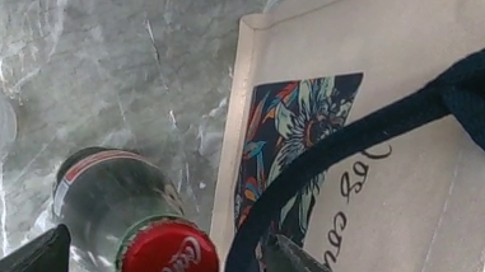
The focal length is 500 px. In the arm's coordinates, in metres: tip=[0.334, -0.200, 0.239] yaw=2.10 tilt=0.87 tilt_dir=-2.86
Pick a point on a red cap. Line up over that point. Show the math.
Red cap: pixel (169, 262)
Where the gripper would land: (166, 242)
Error right in the image ≈ -0.003 m
Error up in the image ≈ -0.002 m
Image right, in the arm's axes = (cos(yaw), sin(yaw)) = (cos(2.10), sin(2.10)) = (-0.505, 0.863)
Image up, in the arm's axes = (-sin(yaw), cos(yaw)) = (-0.863, -0.505)
Move = error right × image right + error up × image up = -0.003 × (-0.505, 0.863) + (-0.002) × (-0.863, -0.505) = (0.003, -0.002) m
Goal = tip + move = (0.334, -0.200) + (0.003, -0.002) = (0.337, -0.202) m
Length of the move = √(0.003² + (-0.002)²) = 0.004 m
Already lined up (within 0.02 m)? 0.004 < 0.02, so yes
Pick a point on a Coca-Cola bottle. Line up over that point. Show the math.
Coca-Cola bottle: pixel (119, 206)
Where the gripper would land: (166, 242)
Error right in the image ≈ -0.011 m
Error up in the image ≈ 0.010 m
Image right, in the arm's axes = (cos(yaw), sin(yaw)) = (cos(2.10), sin(2.10)) = (-0.505, 0.863)
Image up, in the arm's axes = (-sin(yaw), cos(yaw)) = (-0.863, -0.505)
Move = error right × image right + error up × image up = -0.011 × (-0.505, 0.863) + 0.010 × (-0.863, -0.505) = (-0.003, -0.015) m
Goal = tip + move = (0.334, -0.200) + (-0.003, -0.015) = (0.331, -0.215) m
Length of the move = √((-0.003)² + (-0.015)²) = 0.015 m
Already lined up (within 0.02 m)? 0.015 < 0.02, so yes
